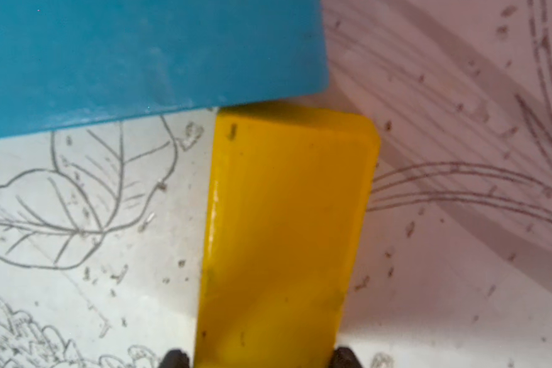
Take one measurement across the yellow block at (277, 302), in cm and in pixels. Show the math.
Actual size ≈ 3.0 cm
Edge pixels: (199, 290), (342, 312)
Apparent size = √((342 - 199)² + (312 - 290)²) = 145 px
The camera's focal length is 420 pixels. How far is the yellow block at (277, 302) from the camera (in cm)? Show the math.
Distance from the camera = focal length × actual size / apparent size = 420 × 3.0 / 145 = 8.7 cm
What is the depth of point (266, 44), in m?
0.07
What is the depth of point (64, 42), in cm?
7.7
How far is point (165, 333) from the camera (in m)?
0.11
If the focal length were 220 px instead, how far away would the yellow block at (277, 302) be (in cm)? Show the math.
Distance from the camera = focal length × actual size / apparent size = 220 × 3.0 / 145 = 4.6 cm
